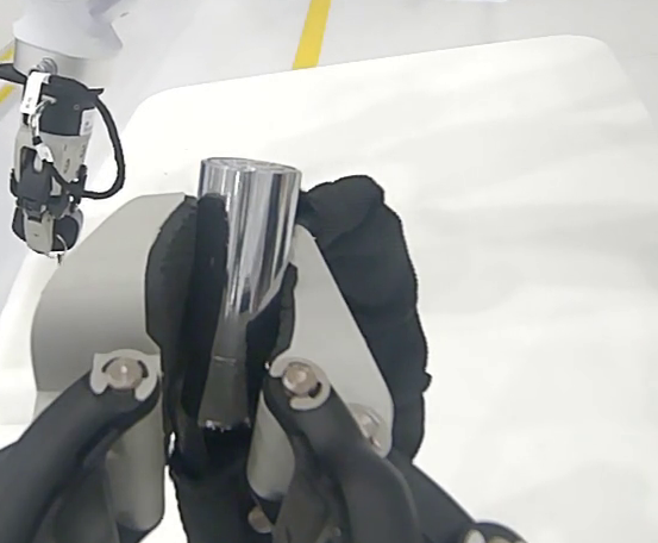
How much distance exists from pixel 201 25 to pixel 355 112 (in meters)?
2.460

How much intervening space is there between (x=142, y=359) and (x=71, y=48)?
0.337m

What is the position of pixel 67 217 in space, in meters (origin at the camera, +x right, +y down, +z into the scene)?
(-0.210, -0.044, 0.432)

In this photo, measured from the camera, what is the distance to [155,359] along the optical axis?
8.9cm

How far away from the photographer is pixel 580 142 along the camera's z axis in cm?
59.8

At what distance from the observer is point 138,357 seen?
88mm

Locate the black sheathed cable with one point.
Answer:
(389, 297)

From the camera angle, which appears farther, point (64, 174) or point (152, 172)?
point (152, 172)

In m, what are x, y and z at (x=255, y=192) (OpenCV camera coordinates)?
(-0.013, -0.015, 0.106)

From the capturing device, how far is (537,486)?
1.214 feet

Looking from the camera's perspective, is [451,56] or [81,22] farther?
[451,56]

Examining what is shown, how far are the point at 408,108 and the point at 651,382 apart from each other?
38.8cm

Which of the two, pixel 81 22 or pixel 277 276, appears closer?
pixel 277 276

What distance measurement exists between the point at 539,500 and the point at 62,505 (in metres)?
0.342

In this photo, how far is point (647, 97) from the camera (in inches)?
69.76

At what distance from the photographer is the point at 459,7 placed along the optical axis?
2388 millimetres

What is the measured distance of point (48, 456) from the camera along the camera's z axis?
7.4 cm

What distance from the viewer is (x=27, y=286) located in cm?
48.5

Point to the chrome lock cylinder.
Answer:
(246, 250)
